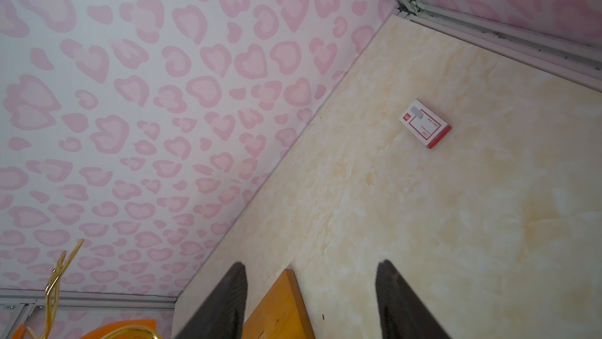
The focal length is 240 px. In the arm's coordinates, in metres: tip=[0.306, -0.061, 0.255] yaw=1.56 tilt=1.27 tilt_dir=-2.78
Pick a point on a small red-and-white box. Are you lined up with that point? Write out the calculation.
Small red-and-white box: at (420, 119)
Going straight down, the gripper lands at: (509, 305)
Gap right in the picture: about -0.017 m
Gap up in the picture: about 0.218 m
Picture right, in the arm's axes = (cos(yaw), sin(yaw)) = (cos(1.56), sin(1.56)) = (0.011, 1.000)
Picture up, in the arm's axes = (-sin(yaw), cos(yaw)) = (-1.000, 0.011)
Move = gap right * picture right + gap up * picture up = -0.017 * (0.011, 1.000) + 0.218 * (-1.000, 0.011) = (-0.218, -0.015) m
Target = tip + move = (0.306, -0.061) + (-0.218, -0.015) = (0.088, -0.076) m
Length of the move = sqrt((-0.218)^2 + (-0.015)^2) = 0.219 m
Lined up (within 0.02 m)? 0.219 >= 0.02, so no
